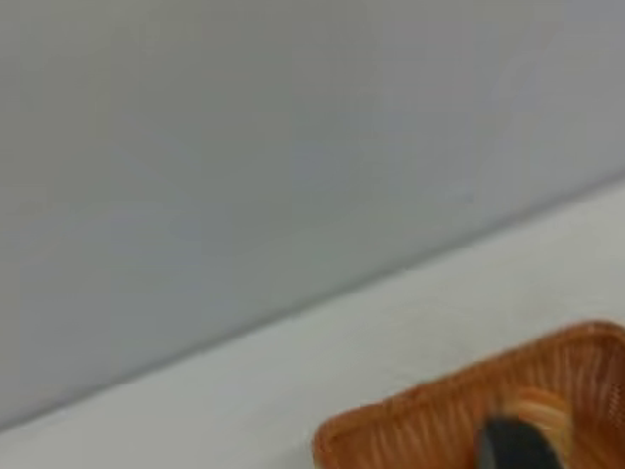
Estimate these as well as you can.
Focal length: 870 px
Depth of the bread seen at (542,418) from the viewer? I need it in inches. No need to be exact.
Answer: 28 inches
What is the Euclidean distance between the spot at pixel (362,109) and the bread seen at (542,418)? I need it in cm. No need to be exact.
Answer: 35 centimeters
